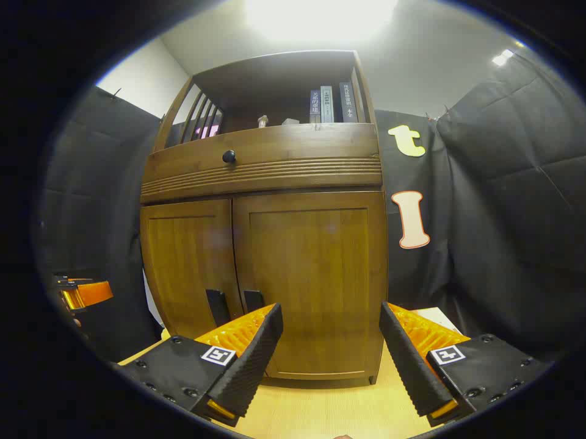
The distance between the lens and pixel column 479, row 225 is 616 mm.
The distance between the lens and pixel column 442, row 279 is 654 mm.
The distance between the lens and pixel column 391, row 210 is 727 mm.
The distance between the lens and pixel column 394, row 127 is 816 mm.
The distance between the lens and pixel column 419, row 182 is 730 mm.
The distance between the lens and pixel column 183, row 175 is 203 mm.
